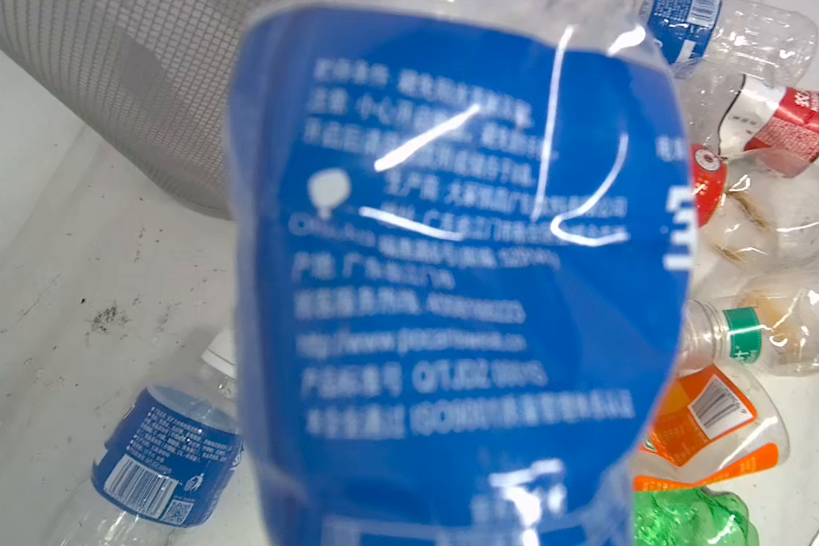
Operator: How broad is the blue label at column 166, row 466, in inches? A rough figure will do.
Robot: 2 in
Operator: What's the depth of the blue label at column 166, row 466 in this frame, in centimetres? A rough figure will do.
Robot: 24 cm
